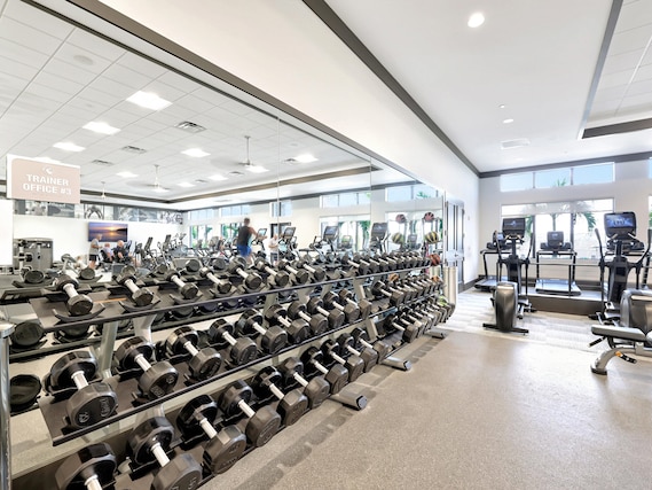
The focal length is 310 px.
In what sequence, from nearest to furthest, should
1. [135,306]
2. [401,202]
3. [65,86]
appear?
[135,306] → [65,86] → [401,202]

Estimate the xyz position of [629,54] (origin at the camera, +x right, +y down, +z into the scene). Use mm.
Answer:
(3990, -2498, 3959)

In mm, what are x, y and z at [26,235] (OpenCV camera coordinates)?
(-1345, -42, 1396)

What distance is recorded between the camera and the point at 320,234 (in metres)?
3.52

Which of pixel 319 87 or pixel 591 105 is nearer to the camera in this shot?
pixel 319 87

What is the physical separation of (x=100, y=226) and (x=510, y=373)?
3817mm

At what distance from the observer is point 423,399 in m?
2.65

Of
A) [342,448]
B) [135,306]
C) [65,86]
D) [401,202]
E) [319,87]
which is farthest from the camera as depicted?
[401,202]

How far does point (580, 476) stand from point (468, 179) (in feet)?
26.9

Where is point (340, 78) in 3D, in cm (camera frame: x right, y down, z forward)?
(16, -177, 326)

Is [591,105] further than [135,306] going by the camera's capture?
Yes

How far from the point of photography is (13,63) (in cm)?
133

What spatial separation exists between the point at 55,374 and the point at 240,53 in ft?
6.99

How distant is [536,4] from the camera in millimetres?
2972

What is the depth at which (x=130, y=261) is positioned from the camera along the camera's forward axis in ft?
6.56

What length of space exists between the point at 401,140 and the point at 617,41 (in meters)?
2.76

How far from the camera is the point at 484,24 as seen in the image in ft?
10.7

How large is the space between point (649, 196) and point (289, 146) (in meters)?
9.69

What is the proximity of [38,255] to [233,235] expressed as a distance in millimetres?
1201

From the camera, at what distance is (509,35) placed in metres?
3.43

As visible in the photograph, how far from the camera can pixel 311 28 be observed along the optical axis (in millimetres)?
2849

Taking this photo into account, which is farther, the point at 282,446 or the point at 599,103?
the point at 599,103

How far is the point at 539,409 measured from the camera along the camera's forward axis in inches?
98.0
